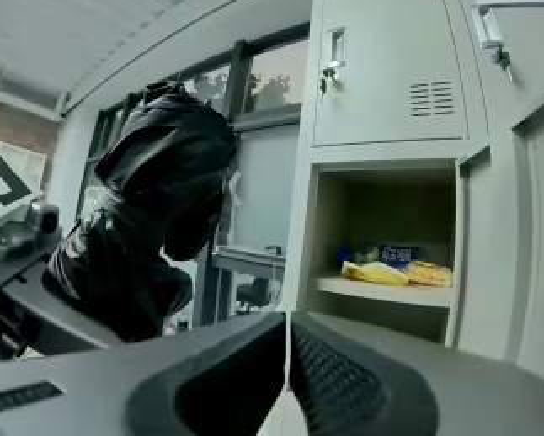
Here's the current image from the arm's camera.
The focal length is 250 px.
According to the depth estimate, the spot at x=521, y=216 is 18cm from the camera.
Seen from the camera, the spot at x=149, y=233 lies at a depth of 17cm.
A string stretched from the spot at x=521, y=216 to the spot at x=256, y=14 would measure 181cm.
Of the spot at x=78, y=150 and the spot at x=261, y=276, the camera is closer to the spot at x=261, y=276.
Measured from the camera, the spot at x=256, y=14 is 136cm away.
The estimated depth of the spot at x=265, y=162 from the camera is 147cm.
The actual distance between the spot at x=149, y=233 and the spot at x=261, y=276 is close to 121cm.
